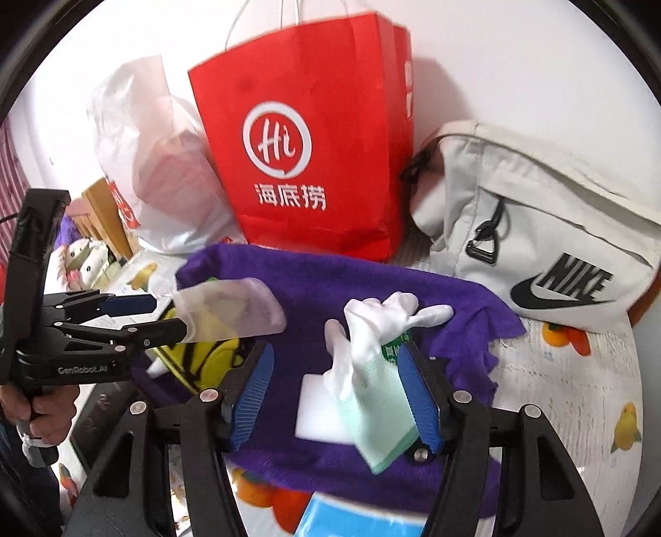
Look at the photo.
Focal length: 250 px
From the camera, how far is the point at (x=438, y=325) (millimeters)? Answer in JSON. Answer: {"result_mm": 219}
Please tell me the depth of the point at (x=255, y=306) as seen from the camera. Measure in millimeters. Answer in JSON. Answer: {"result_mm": 241}
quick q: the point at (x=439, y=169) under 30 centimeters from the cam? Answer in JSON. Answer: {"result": true}
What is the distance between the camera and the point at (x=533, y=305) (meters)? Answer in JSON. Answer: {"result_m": 0.200}
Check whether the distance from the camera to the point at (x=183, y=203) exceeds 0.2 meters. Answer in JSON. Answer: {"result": true}
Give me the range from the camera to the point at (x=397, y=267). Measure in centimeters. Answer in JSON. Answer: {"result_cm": 25.1}
